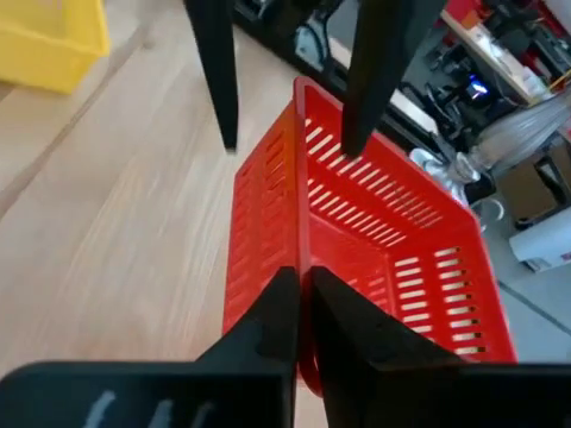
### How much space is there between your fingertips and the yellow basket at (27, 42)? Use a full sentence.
Right now, the yellow basket at (27, 42) is 0.249 m from the gripper tips.

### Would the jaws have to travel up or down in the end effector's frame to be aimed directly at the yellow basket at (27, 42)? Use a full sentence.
In the end effector's frame, pointing straight at the yellow basket at (27, 42) requires the gripper to move up.

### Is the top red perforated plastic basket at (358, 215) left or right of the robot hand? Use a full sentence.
With respect to the fingers, the top red perforated plastic basket at (358, 215) is located on the right.

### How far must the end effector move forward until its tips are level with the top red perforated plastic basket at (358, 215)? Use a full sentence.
Measured along the approach axis, the fingertips are short of the top red perforated plastic basket at (358, 215) by 0.107 m.

